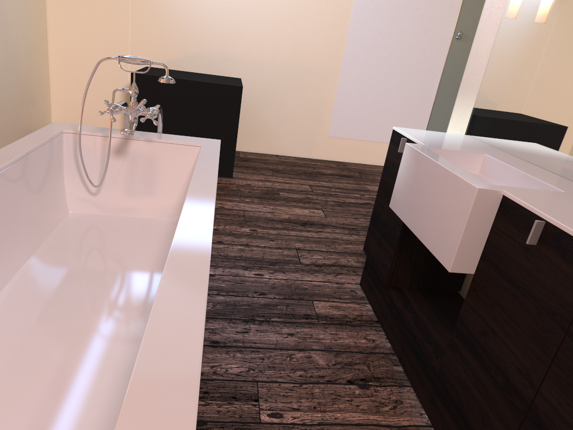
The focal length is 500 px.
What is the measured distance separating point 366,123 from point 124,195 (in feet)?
11.7

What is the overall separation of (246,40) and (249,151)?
44.0 inches

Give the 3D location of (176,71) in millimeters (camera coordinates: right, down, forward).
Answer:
(-1003, -1490, 4523)

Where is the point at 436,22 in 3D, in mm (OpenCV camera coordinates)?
(1512, -2148, 5009)

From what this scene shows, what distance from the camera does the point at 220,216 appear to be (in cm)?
337

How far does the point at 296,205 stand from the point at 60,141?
194 centimetres

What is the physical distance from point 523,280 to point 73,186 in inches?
76.6

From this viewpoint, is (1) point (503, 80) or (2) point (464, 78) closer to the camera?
(1) point (503, 80)

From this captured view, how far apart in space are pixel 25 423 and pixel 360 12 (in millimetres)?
4792

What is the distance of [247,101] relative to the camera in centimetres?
513

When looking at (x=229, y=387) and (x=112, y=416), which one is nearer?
(x=112, y=416)

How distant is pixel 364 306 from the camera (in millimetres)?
2453

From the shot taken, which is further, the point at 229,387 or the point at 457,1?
the point at 457,1

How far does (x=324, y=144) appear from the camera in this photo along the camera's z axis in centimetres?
540

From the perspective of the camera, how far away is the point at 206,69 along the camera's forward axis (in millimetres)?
4967

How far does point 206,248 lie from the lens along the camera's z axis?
124cm

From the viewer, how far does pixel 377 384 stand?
191cm

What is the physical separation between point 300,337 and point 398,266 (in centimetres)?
53

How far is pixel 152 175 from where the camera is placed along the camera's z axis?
2.36 metres

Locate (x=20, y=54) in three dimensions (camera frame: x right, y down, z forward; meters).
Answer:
(-2.21, -1.51, 4.13)

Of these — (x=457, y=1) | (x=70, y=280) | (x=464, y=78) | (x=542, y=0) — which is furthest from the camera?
(x=457, y=1)

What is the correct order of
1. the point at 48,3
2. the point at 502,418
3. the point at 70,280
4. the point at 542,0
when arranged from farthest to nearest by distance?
the point at 48,3, the point at 542,0, the point at 70,280, the point at 502,418

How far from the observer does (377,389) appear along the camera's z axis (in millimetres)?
1879
